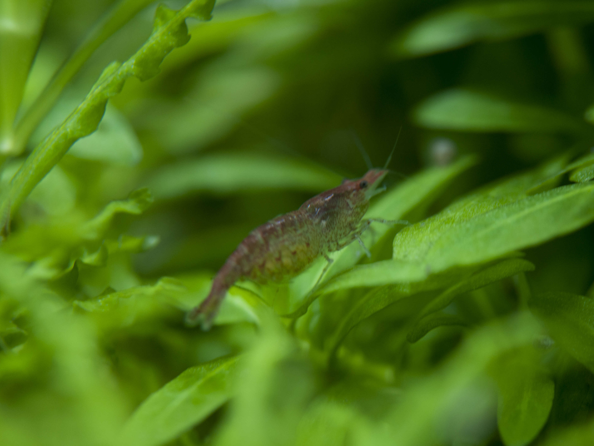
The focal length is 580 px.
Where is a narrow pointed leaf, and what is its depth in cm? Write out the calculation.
Location: (488, 114)
Edges: (415, 109), (582, 123)
Size in pixels = √((582 − 415)² + (123 − 109)²) = 168 px
Actual size ≈ 1.8 cm
Depth = focal length × actual size / size in pixels = 580 × 1.8 / 168 = 6.2 cm
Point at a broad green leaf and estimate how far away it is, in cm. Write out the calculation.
Location: (238, 176)
Edges: (146, 181), (338, 176)
Size in pixels = √((338 − 146)² + (181 − 176)²) = 192 px
Actual size ≈ 2.5 cm
Depth = focal length × actual size / size in pixels = 580 × 2.5 / 192 = 7.6 cm
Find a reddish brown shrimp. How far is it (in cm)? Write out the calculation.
Location: (295, 241)
Edges: (187, 316), (386, 172)
Size in pixels = √((386 − 187)² + (316 − 172)²) = 246 px
Actual size ≈ 2.2 cm
Depth = focal length × actual size / size in pixels = 580 × 2.2 / 246 = 5.2 cm
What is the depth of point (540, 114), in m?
0.062
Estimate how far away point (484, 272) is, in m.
0.043
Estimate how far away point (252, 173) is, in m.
0.075
